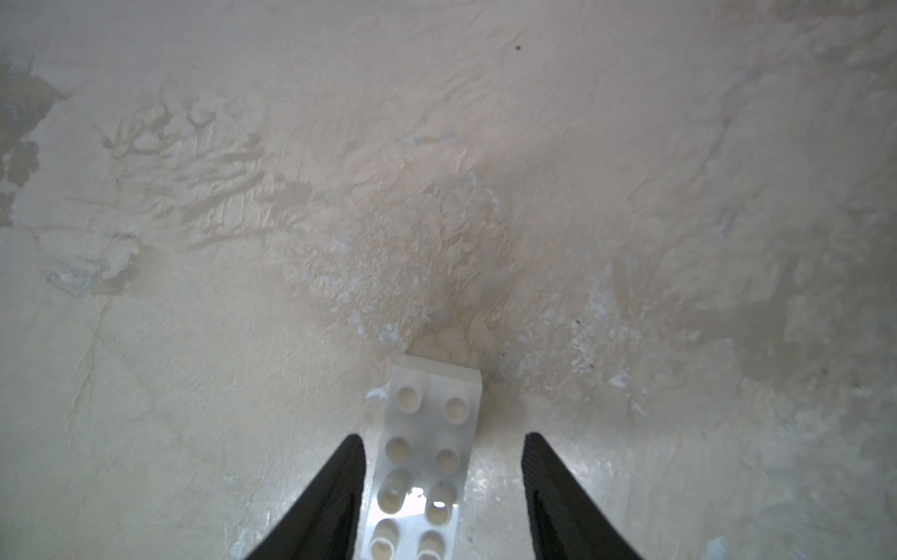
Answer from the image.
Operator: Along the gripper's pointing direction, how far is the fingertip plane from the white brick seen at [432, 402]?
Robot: around 0.015 meters
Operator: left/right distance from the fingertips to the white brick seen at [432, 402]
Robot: 0.004 meters left
